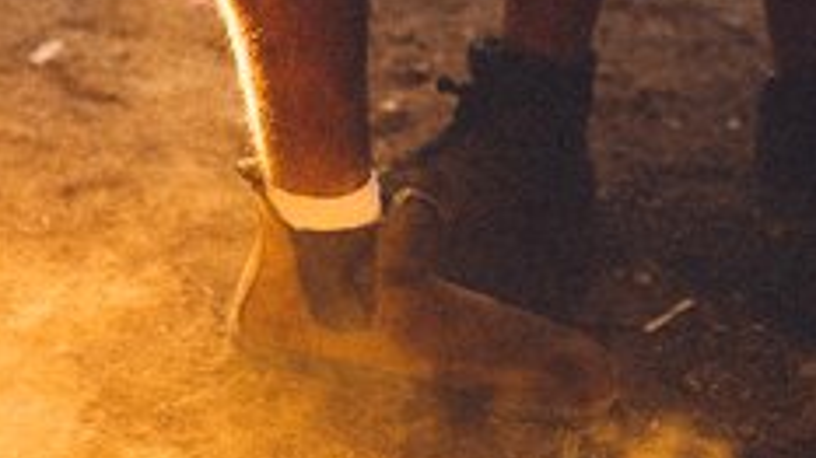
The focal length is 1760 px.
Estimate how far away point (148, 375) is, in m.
1.273
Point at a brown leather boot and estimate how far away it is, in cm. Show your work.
Pixel: (408, 319)
Endpoints: (250, 263), (614, 389)
Span in pixels = √((614 − 250)² + (389 − 263)²) = 385 px
Physical span ≈ 27.0 cm
Distance = focal length × physical span / span in pixels = 1760 × 27.0 / 385 = 123.4 cm
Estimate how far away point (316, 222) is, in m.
1.180
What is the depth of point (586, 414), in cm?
122.0
